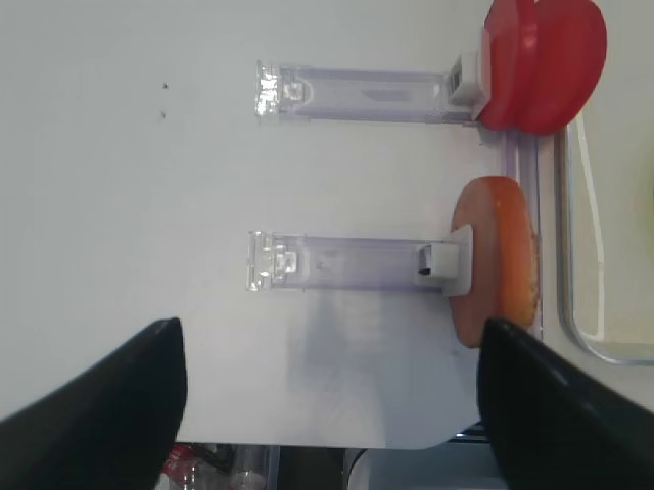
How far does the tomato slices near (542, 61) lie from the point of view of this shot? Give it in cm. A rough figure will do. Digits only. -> 27
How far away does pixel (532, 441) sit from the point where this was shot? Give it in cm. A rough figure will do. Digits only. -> 9
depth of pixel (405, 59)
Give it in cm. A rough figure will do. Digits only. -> 35
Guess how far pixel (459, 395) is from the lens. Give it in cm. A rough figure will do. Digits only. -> 32
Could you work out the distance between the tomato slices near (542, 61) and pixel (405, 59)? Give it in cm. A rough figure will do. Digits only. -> 10
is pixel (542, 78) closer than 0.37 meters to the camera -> Yes.
